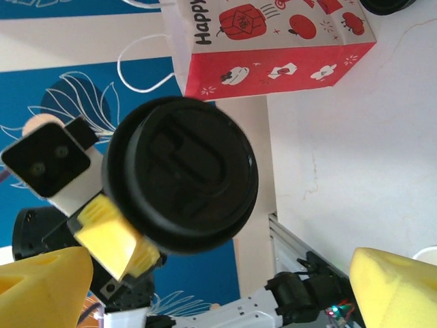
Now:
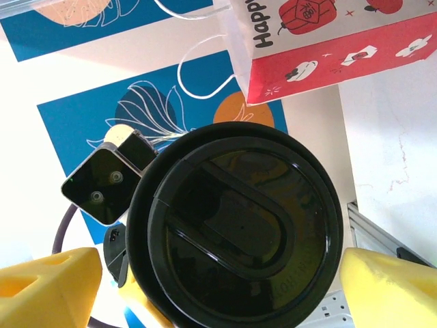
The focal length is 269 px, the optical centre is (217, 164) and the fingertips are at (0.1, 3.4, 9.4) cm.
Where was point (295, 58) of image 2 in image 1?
[230, 61]
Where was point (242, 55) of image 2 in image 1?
[183, 52]
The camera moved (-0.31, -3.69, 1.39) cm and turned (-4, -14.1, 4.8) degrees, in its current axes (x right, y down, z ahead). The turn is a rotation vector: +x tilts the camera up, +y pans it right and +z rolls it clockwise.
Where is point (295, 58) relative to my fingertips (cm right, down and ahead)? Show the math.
Match in image 1: (230, 61)
Lens distortion: small
Without the rotation = (230, 61) rotated by (4, 14.1, -4.8) degrees = (290, 30)
Disparity in y = 30 - 58 = -28 px
Pixels from centre = 30 - 164 = -134 px
Depth = (focal length * move down - pixels from centre * move ahead) / disparity = (269 * (-3.69) - (-134) * 1.39) / (-28) = (-992.61 - (-186.26)) / (-28) = -806.35 / (-28) = 28.8 cm
Right of the camera = (x - centre x) * depth / focal length = (295 - 217) * 28.8 / 269 = 8.4 cm
Down from the camera = (y - centre y) * depth / focal length = (58 - 164) * 28.8 / 269 = -11.3 cm
Offset = (right, down, depth) - fingertips = (8.4, -11.3, 28.8) - (0.1, 3.4, 9.4) = (8.3, -14.7, 19.4) cm
Between the fingers? no
